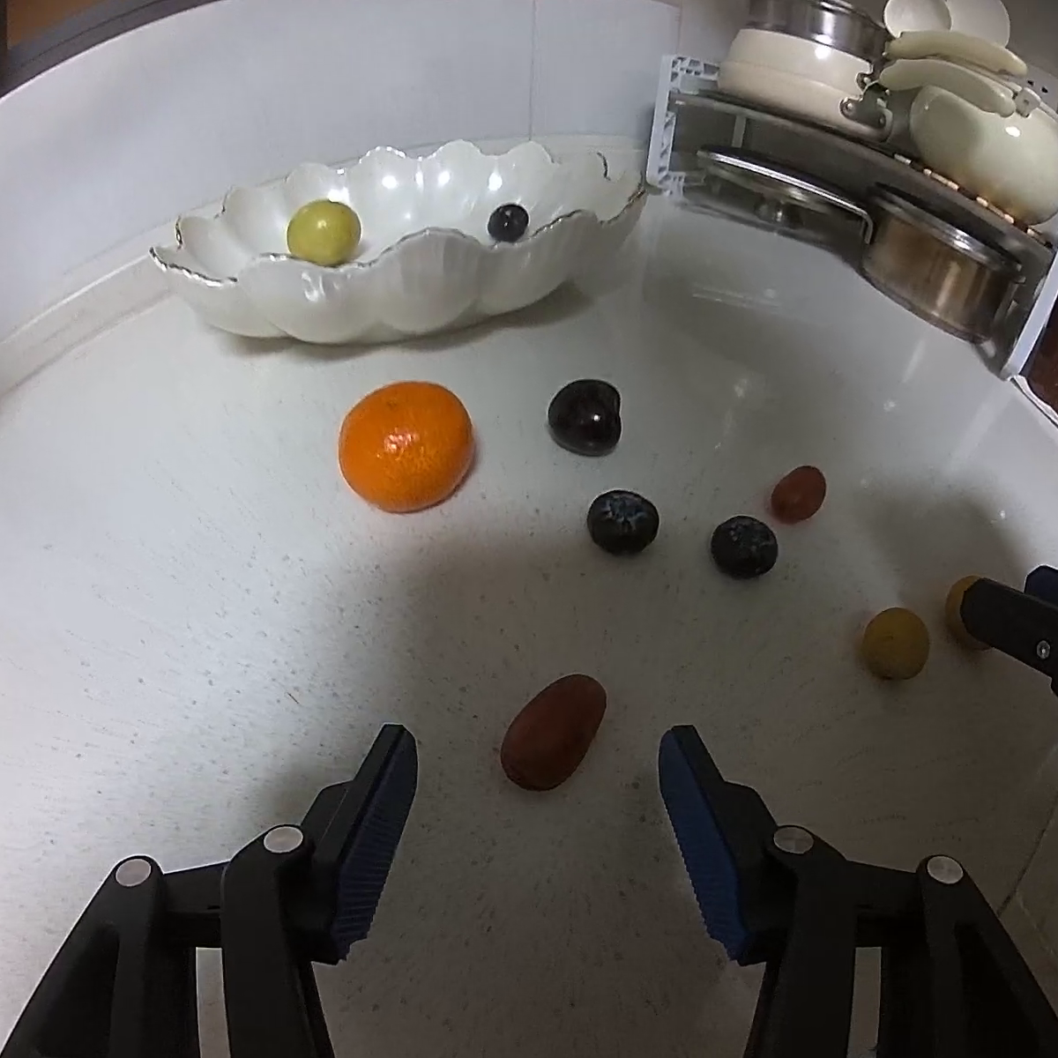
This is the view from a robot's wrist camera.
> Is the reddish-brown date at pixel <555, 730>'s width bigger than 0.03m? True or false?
False
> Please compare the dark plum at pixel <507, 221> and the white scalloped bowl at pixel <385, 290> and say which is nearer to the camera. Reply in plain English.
Between the dark plum at pixel <507, 221> and the white scalloped bowl at pixel <385, 290>, the one more in the foreground is the white scalloped bowl.
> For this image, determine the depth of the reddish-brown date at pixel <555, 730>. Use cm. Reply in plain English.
The range from the camera to the reddish-brown date at pixel <555, 730> is 12.5cm.
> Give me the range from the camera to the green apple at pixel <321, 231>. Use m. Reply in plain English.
The estimated depth of the green apple at pixel <321, 231> from the camera is 0.259m.
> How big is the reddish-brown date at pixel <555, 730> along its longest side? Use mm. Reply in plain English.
The object referred to as the reddish-brown date at pixel <555, 730> is roughly 32mm long.
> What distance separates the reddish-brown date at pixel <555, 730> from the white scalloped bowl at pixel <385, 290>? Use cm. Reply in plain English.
The Euclidean distance from the reddish-brown date at pixel <555, 730> to the white scalloped bowl at pixel <385, 290> measures 17.5cm.
